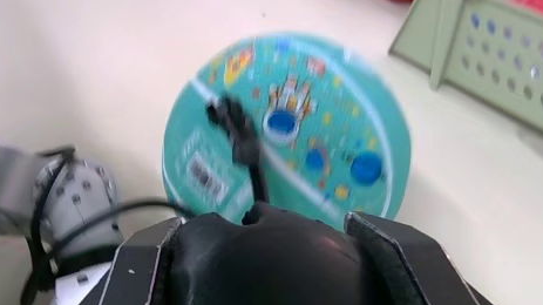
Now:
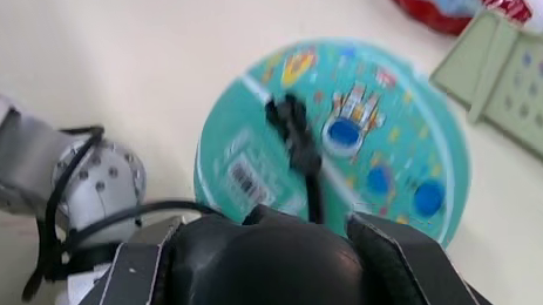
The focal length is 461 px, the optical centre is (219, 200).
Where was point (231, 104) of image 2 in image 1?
[184, 108]
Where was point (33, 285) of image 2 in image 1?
[29, 296]
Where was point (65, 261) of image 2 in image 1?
[54, 270]
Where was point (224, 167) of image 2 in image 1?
[183, 165]
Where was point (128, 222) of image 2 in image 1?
[105, 227]
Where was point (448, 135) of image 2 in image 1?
[380, 110]
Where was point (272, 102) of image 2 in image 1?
[212, 105]
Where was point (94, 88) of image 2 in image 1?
[68, 105]
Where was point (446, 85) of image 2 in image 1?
[405, 53]
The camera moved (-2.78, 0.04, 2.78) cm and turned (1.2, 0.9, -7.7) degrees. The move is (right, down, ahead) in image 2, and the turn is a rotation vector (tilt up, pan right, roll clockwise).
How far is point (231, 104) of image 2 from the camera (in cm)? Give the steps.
In image 1: (184, 108)
Lens distortion: small
With the camera's turn undone = (184, 108) rotated by (-1.2, -0.9, 7.7) degrees = (189, 114)
Disparity in x = 189 - 231 = -42 px
Pixels from centre = 189 - 219 = -30 px
Depth = (focal length * move right - pixels from centre * move ahead) / disparity = (461 * (-2.78) - (-30) * 2.78) / (-42) = (-1281.58 - (-83.4)) / (-42) = -1198.18 / (-42) = 28.5 cm
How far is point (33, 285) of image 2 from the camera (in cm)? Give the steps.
In image 1: (29, 296)
Lens distortion: small
With the camera's turn undone = (29, 296) rotated by (-1.2, -0.9, 7.7) degrees = (8, 280)
Disparity in x = 8 - 33 = -25 px
Pixels from centre = 8 - 219 = -211 px
Depth = (focal length * move right - pixels from centre * move ahead) / disparity = (461 * (-2.78) - (-211) * 2.78) / (-25) = (-1281.58 - (-586.58)) / (-25) = -695 / (-25) = 27.8 cm
